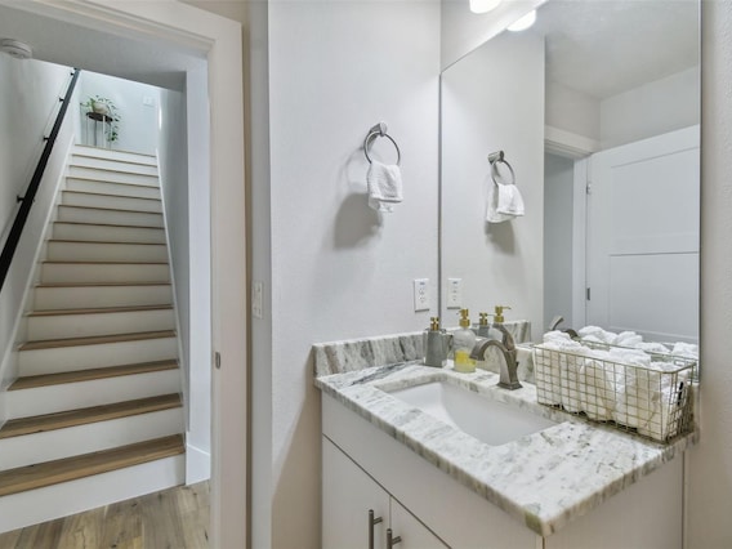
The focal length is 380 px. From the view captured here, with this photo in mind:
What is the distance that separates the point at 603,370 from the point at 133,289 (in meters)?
3.42

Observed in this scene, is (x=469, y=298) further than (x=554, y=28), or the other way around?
(x=469, y=298)

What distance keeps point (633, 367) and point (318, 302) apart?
811 millimetres

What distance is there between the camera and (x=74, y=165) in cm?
416

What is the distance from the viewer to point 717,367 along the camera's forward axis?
773 mm

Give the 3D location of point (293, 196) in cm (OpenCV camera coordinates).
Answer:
(-22, -24, 114)

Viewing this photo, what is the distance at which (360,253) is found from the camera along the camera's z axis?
4.11ft

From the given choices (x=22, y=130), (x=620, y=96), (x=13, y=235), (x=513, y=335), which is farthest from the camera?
(x=22, y=130)

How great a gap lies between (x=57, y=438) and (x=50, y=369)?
1.89 feet

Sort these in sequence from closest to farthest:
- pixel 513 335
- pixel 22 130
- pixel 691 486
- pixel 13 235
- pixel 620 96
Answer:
pixel 691 486 → pixel 620 96 → pixel 513 335 → pixel 13 235 → pixel 22 130

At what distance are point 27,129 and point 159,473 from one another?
2557 millimetres

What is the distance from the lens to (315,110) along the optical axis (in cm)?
117

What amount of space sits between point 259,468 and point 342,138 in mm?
1108

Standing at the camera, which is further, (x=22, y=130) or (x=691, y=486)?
(x=22, y=130)

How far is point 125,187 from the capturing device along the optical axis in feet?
14.0

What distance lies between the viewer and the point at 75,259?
10.8 feet

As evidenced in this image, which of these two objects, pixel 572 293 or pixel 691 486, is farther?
pixel 572 293

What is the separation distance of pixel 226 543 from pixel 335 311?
88 cm

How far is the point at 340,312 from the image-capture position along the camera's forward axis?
1.22 meters

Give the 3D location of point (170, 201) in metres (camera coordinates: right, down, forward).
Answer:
(-1.69, -0.63, 3.24)

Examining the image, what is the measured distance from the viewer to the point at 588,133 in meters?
1.04

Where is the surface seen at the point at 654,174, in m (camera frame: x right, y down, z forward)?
(0.68, -0.24, 0.90)

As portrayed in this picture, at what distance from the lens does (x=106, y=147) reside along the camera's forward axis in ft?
16.8
